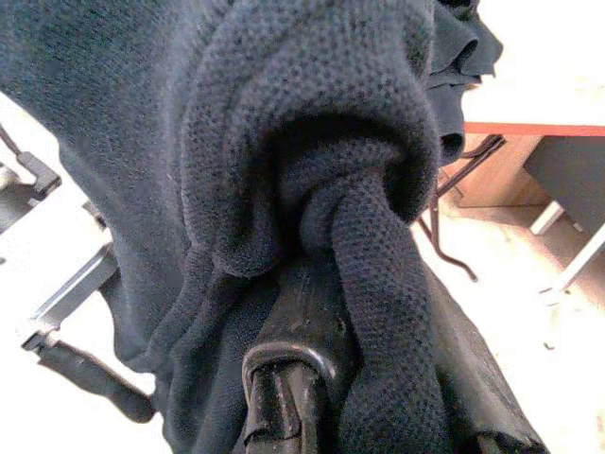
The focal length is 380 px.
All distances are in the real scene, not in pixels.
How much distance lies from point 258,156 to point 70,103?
5.0cm

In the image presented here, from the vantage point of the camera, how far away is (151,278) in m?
0.116

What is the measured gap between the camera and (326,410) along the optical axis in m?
0.055

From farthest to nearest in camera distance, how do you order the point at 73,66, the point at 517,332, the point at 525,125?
1. the point at 517,332
2. the point at 525,125
3. the point at 73,66

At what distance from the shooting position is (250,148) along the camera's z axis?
55 mm

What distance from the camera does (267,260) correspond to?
0.227 feet

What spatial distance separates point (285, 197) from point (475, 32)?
51.1cm

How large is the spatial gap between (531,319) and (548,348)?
0.306ft

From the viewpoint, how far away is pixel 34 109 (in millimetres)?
79

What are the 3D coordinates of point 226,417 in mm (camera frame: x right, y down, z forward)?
(-21, 53, 104)

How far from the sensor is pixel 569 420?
92.2 centimetres

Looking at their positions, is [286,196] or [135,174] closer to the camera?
[286,196]

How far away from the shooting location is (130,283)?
0.401 ft

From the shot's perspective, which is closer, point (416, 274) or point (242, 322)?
point (416, 274)

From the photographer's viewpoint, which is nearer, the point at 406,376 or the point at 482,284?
the point at 406,376

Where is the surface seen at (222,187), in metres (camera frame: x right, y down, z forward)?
(-0.012, -0.005, 0.059)

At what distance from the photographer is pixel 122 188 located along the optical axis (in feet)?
0.307

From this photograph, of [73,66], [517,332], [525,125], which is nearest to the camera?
[73,66]

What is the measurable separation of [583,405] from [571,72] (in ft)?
2.700

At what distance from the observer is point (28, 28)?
68 millimetres

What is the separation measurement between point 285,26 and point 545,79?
0.656m

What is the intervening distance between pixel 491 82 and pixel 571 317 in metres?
0.972

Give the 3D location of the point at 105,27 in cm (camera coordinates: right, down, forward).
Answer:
(-3.6, -3.6, 6.9)
